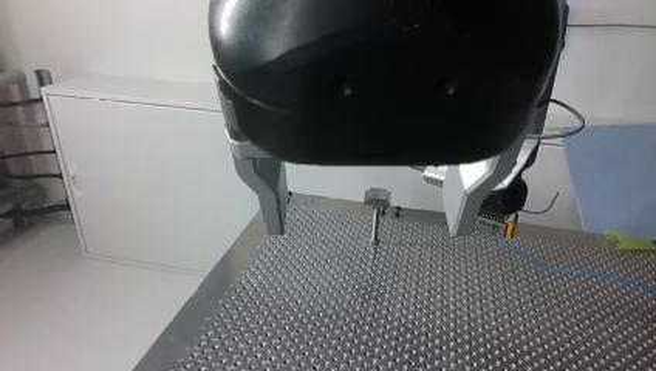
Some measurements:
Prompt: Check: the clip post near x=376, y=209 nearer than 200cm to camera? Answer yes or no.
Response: Yes

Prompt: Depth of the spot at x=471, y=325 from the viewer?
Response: 69.3cm

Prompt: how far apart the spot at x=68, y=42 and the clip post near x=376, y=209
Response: 154.7cm

